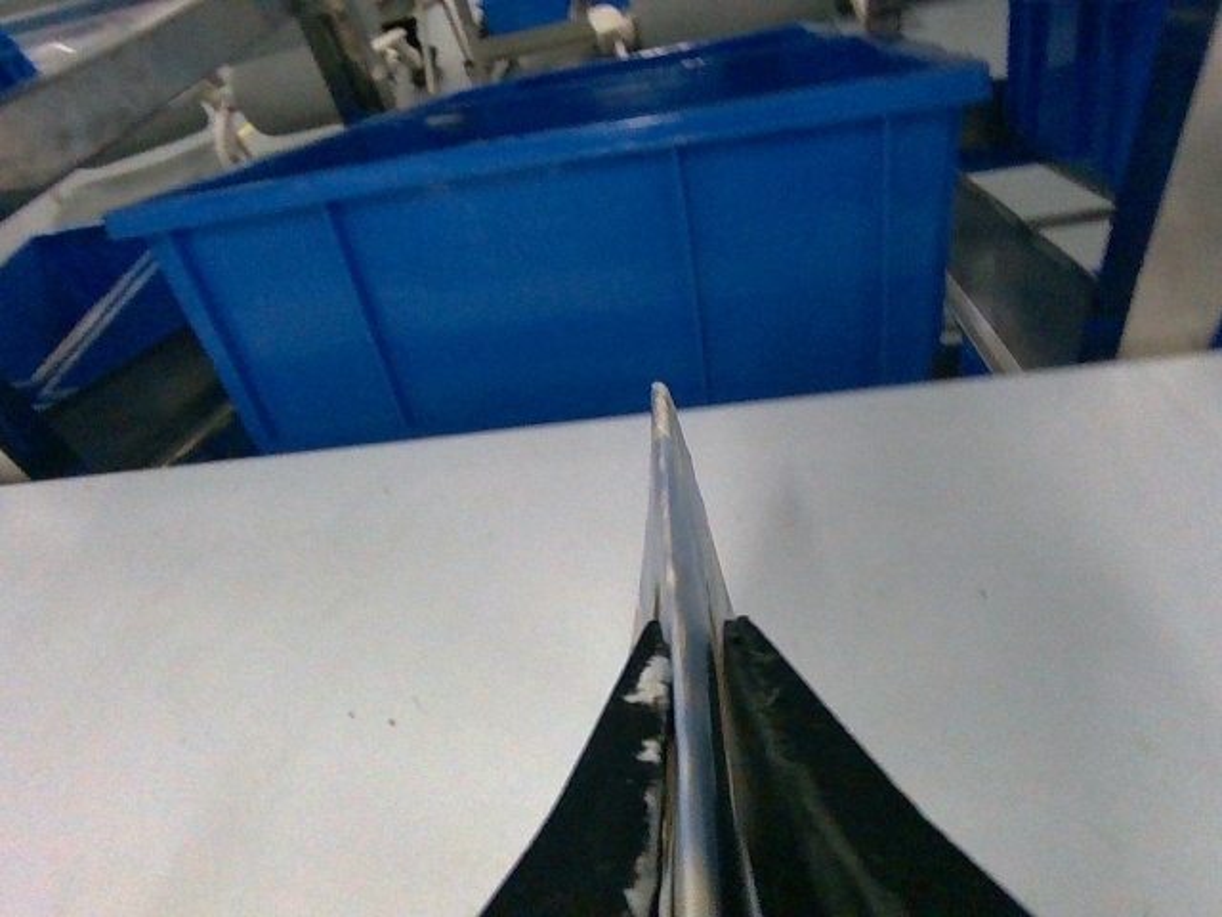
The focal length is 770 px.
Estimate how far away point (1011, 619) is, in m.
0.264
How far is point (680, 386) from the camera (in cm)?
44.7
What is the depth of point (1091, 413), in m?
0.329
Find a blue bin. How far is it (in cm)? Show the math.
Position in the image: (715, 218)
Opposite edges: (173, 280), (951, 193)
Size in the image = √((951 − 173)² + (280 − 193)²) = 783 px
Actual size ≈ 43.0 cm
Distance from the camera = focal length × actual size ÷ size in the image = 770 × 43.0 ÷ 783 = 42.3 cm
